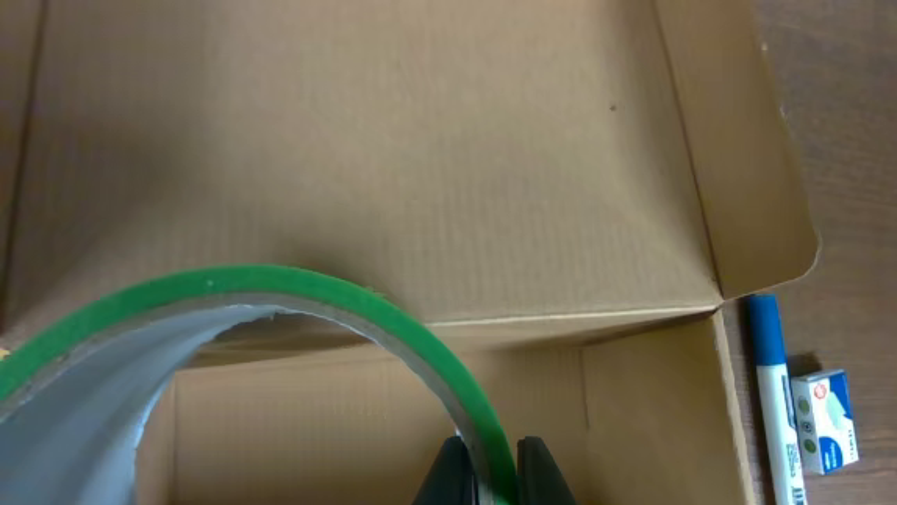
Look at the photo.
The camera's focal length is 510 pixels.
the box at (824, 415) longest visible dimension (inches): 2.2
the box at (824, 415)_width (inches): 1.3
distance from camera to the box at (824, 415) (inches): 11.0
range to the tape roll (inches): 3.2
